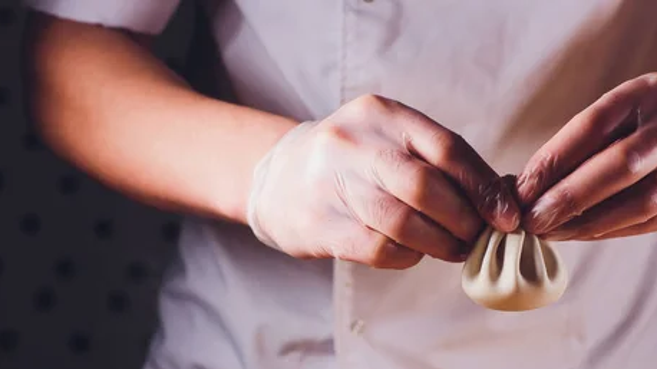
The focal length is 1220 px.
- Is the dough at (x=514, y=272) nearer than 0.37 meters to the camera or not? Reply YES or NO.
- NO
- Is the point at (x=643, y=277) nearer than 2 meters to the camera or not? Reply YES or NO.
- YES
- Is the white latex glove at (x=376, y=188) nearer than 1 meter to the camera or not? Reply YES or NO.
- YES
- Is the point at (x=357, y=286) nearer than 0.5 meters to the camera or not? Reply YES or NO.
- NO
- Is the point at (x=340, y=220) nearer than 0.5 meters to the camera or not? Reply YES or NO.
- NO
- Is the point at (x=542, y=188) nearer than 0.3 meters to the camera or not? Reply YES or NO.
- NO
